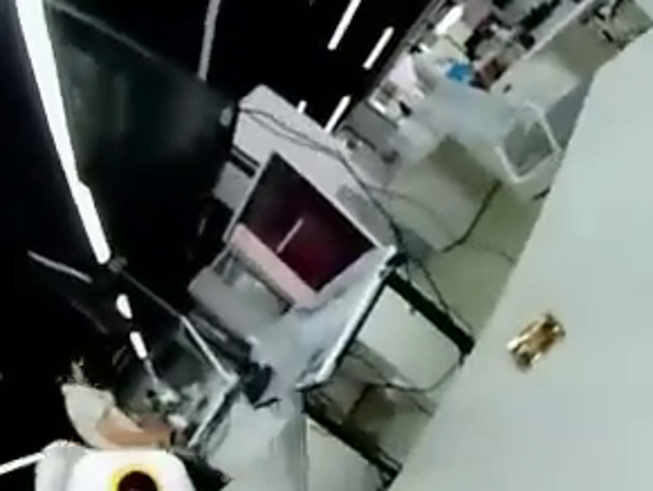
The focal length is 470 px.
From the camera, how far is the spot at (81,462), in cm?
18.7
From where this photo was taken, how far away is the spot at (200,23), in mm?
3261
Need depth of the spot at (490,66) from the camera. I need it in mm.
2547
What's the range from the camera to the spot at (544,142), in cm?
175.2
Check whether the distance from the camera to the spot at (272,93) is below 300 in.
yes
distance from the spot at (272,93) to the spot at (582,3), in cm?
364.6
